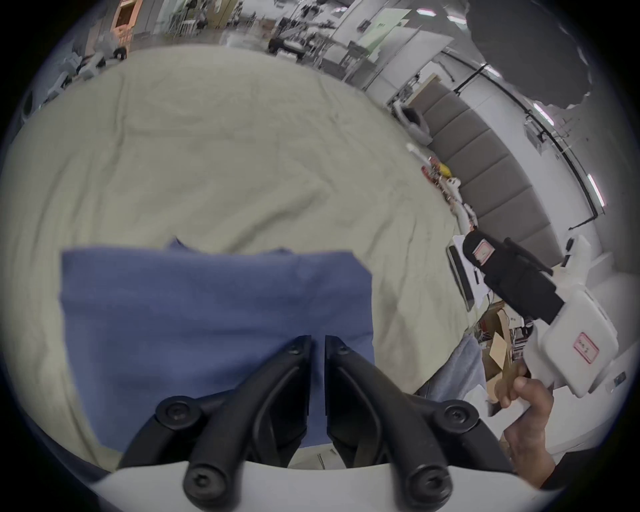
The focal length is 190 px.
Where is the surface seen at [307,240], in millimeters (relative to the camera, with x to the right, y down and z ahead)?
(-13, -17, 197)

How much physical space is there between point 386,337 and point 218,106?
0.412 meters

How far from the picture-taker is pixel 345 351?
8.7 centimetres

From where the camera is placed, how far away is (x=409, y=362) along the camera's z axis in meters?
0.207

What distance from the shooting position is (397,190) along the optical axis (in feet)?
1.184

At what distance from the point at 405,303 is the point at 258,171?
0.256 metres

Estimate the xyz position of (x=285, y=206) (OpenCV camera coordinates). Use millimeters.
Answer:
(-37, -55, 200)

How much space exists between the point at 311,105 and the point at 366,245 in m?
0.365

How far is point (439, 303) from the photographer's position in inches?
11.33

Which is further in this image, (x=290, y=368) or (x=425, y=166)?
(x=425, y=166)

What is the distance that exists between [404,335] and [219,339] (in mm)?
216

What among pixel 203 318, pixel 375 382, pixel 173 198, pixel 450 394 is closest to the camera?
pixel 375 382

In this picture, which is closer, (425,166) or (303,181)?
(303,181)

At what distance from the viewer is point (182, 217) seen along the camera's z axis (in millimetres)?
138

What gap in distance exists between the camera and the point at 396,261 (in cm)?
26.4

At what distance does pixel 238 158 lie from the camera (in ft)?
0.631

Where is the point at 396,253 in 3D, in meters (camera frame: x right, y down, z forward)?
(0.115, -0.005, 0.270)

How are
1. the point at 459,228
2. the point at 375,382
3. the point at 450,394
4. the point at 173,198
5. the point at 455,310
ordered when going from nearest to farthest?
the point at 375,382
the point at 173,198
the point at 450,394
the point at 455,310
the point at 459,228

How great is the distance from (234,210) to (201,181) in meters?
0.052

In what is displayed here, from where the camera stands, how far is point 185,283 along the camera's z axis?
103mm

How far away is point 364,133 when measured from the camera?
41.5 cm

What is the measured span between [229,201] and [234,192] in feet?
0.044

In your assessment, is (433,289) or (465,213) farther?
(465,213)
